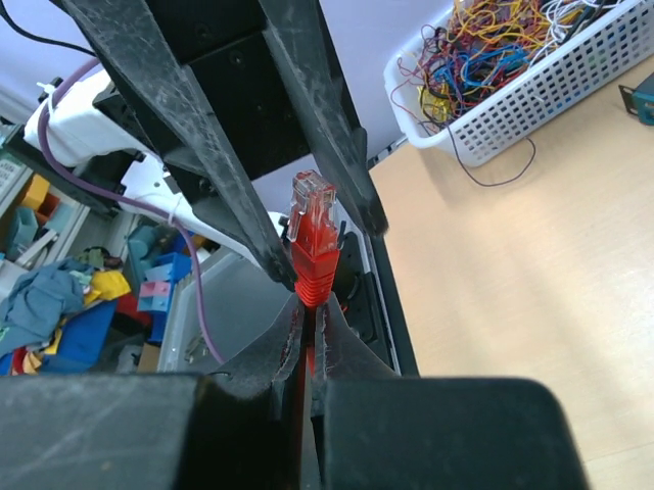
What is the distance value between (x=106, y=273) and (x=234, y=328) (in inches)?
52.42

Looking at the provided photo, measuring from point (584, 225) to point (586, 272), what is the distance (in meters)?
0.052

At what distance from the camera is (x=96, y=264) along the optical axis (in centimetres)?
198.1

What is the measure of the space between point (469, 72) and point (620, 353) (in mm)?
351

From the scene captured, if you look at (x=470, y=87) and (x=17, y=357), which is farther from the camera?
(x=17, y=357)

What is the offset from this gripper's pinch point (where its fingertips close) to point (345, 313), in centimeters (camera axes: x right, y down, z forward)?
(2.9, 7.2, 41.3)

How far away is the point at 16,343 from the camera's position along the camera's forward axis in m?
1.484

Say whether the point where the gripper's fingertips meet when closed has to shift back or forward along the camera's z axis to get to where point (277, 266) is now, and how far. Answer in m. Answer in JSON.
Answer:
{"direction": "back", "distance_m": 0.041}

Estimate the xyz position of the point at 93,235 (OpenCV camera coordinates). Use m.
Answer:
(-1.406, -0.076, 2.387)

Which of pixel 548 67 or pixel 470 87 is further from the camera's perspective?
pixel 470 87

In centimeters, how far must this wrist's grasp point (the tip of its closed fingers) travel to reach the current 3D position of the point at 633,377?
30.8

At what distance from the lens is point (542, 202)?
17.53 inches

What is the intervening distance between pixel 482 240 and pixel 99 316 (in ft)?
5.805

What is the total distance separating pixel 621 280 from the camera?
1.160 feet

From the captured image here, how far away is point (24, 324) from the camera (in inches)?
58.94

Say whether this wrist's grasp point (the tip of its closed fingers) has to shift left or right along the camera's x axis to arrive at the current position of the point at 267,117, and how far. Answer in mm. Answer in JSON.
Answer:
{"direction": "left", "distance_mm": 19}

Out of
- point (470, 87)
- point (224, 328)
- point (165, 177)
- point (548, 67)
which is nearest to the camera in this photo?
point (548, 67)

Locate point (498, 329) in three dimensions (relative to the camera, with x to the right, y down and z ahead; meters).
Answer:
(0.173, 0.083, 0.411)

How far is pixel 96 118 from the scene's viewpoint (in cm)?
32.2

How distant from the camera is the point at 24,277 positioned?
162.2 cm

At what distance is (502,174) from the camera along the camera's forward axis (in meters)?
0.501

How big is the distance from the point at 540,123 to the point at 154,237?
7.541 feet

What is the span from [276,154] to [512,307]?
335 millimetres

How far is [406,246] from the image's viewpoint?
0.558 m

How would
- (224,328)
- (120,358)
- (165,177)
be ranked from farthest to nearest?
(120,358) → (224,328) → (165,177)

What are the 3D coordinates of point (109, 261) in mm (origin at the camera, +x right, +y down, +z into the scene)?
(-1119, 70, 2045)

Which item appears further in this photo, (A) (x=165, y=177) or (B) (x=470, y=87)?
(B) (x=470, y=87)
